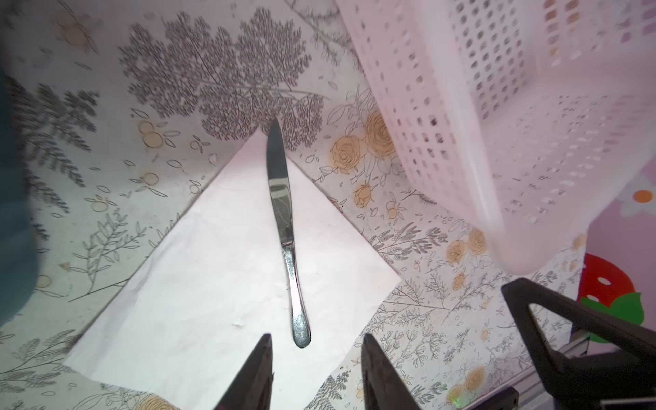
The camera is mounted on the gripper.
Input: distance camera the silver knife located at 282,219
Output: The z-distance from the camera to the silver knife located at 282,219 is 0.187 meters.
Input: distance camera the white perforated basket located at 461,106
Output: The z-distance from the camera to the white perforated basket located at 461,106 is 0.098 meters.
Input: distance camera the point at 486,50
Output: The z-distance from the camera to the point at 486,50 is 0.228 meters.
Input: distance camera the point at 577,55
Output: The z-distance from the camera to the point at 577,55 is 0.224 meters.
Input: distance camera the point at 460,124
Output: The z-distance from the camera to the point at 460,124 is 0.099 meters.
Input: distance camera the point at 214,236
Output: The z-distance from the camera to the point at 214,236 is 0.172 meters.
